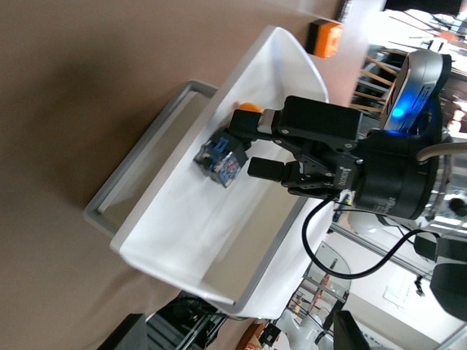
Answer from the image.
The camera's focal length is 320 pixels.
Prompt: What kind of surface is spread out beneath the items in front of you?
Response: A plain brown surface

Prompt: Give the straight-line distance between the point at (162,237) and the tool tip. Measure in cm.
Response: 19 cm

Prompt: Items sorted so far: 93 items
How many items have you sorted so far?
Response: I have sorted 93 items so far.

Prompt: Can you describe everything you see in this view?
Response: A black robotic gripper with a glowing blue light on its arm reaches over a white, open-topped container with a grey-edged tray-like part beside it. A small dark, patterned block and something orange are at the gripper's fingers, and another orange and black object sits near the top. The surface is brown, and a bright, cluttered room with more robotic equipment is visible on the right.

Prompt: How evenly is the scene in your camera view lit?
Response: The lighting is uneven, with the brown surface fairly dim and shadowed while the background on the right is bright.

